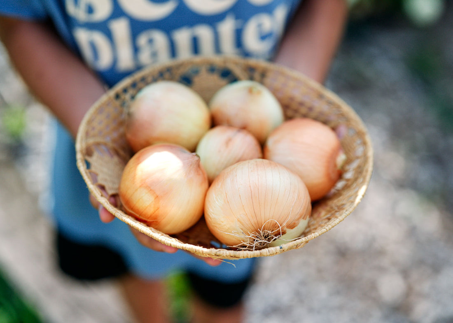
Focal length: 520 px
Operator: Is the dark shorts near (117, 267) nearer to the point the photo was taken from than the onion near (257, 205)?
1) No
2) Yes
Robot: 1
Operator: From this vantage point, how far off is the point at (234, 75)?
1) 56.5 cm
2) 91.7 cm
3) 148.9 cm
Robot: 1
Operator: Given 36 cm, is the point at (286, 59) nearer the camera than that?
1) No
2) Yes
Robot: 1
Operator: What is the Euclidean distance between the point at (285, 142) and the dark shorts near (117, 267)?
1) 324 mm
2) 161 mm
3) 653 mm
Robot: 1
